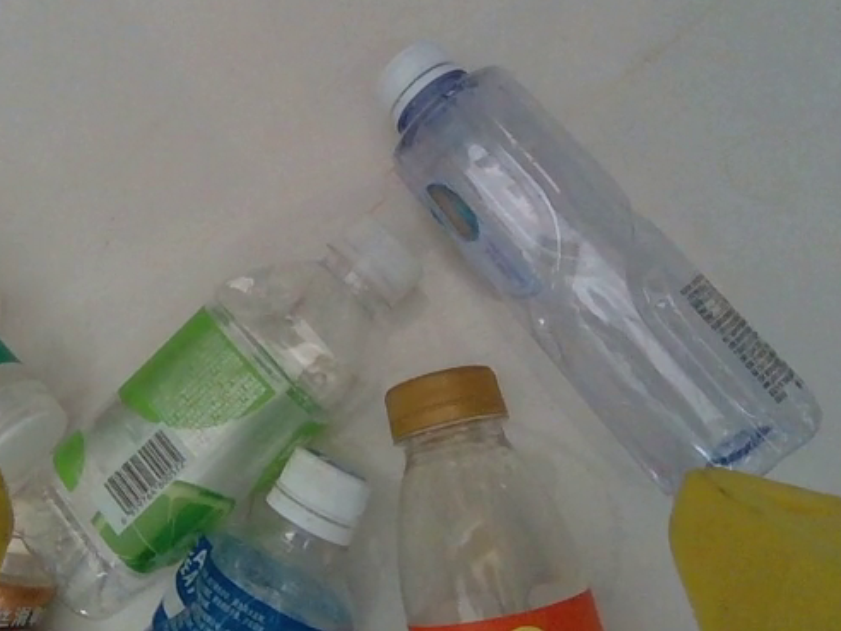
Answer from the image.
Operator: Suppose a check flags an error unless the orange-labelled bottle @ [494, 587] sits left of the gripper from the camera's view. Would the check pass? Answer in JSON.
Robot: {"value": "no"}
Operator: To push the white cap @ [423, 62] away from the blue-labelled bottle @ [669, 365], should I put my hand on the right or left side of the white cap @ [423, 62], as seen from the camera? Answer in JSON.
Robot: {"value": "right"}
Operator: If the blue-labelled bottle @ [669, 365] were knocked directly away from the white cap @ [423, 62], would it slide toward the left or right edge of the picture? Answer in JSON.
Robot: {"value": "right"}
